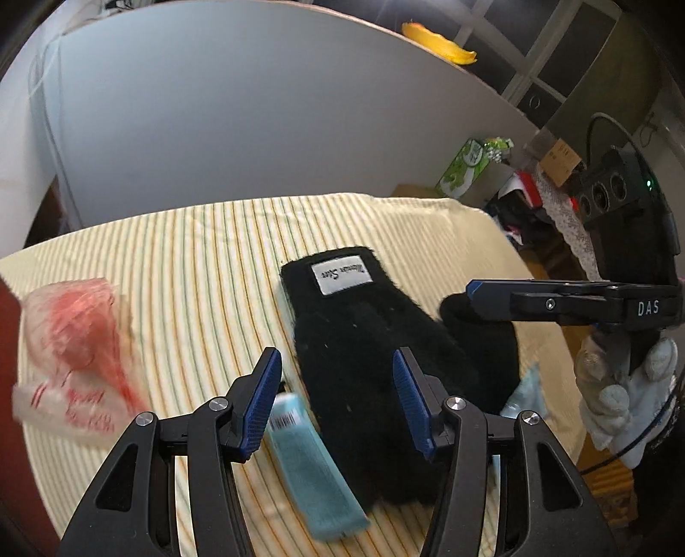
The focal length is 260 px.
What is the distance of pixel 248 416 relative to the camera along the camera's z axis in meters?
0.07

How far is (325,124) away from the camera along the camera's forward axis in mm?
510

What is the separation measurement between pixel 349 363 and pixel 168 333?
0.402 feet

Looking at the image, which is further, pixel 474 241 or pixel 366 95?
pixel 366 95

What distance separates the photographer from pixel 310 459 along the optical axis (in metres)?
0.12

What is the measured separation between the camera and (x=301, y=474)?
4.54 inches

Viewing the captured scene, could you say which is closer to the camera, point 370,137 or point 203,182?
point 203,182

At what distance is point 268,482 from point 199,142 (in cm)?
56.6

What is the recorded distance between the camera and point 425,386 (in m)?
0.08

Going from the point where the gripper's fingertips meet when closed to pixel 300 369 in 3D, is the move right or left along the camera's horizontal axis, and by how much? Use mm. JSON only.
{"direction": "left", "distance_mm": 23}

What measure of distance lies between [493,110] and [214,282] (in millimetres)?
863

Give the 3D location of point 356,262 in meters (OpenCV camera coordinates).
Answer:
(0.014, -0.016, 0.192)

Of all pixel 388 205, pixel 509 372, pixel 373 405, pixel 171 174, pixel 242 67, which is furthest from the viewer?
pixel 171 174

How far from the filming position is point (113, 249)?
0.16 metres

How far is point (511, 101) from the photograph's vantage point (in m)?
1.25

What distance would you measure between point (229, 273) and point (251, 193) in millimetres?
490

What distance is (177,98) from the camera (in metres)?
0.33

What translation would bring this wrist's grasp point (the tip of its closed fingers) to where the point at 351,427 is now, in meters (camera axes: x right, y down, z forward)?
(0.009, 0.050, 0.008)

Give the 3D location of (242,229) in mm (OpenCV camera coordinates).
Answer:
(-81, -46, 210)

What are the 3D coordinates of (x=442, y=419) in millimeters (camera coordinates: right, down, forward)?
(32, 41, 68)

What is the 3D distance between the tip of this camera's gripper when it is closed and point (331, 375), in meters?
0.03

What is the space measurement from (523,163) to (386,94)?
78.0 centimetres

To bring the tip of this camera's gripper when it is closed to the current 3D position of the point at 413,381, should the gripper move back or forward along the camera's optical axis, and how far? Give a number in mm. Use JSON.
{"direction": "back", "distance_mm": 42}

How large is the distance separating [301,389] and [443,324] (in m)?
0.12

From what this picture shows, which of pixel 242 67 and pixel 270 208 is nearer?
pixel 270 208

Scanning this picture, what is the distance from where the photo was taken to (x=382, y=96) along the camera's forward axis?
1.573 ft

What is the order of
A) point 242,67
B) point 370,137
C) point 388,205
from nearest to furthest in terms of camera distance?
point 388,205 < point 242,67 < point 370,137
